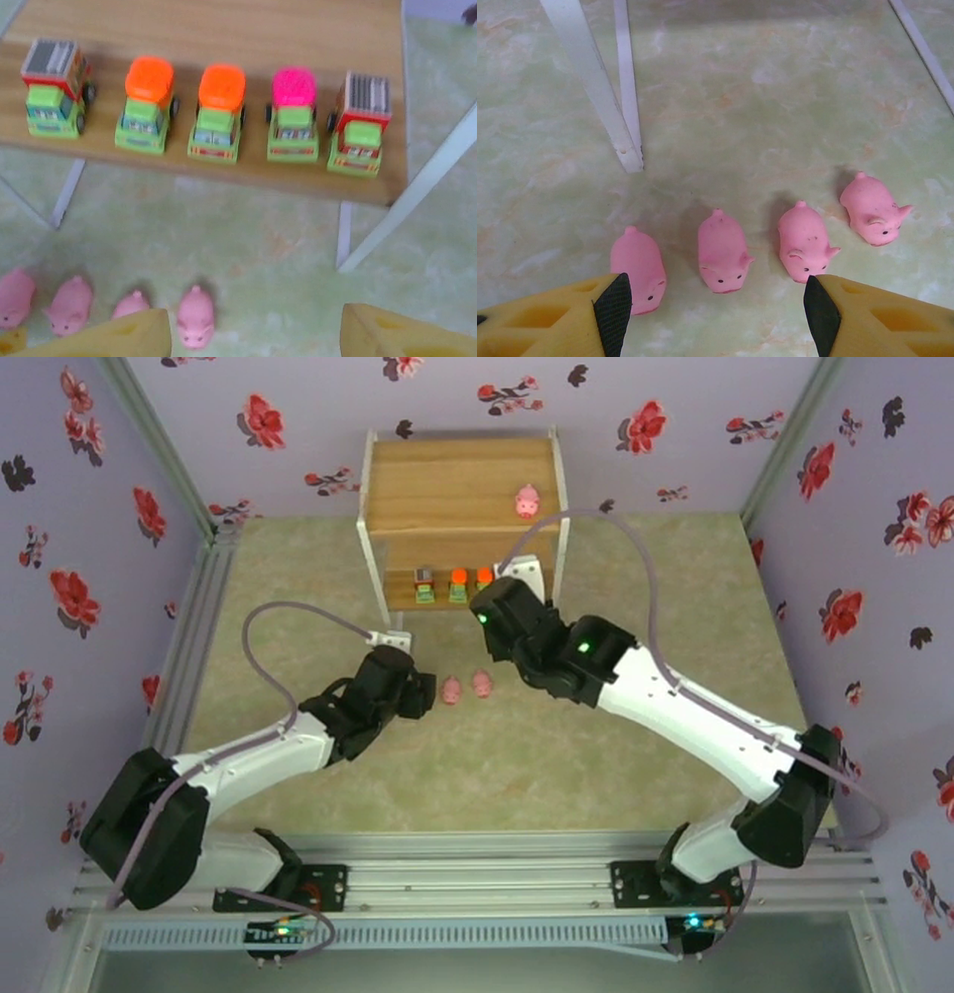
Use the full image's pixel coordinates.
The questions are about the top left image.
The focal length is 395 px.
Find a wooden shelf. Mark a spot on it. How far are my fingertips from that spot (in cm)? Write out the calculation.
Where the fingertips would meet: at (256, 325), depth ≈ 9.3 cm
Wooden shelf: at (227, 0), depth ≈ 30.7 cm
Forward = object depth - fingertip depth = 30.7 - 9.3 = 21.4 cm
Right of the fingertips ≈ -1.9 cm
Down from the fingertips ≈ -17.0 cm
Total distance = √(forward² + right² + down²) = √(21.4² + (-1.9)² + (-17.0)²) = 27.4 cm
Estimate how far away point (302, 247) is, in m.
0.382
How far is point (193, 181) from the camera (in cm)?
41.1
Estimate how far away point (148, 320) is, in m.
0.082
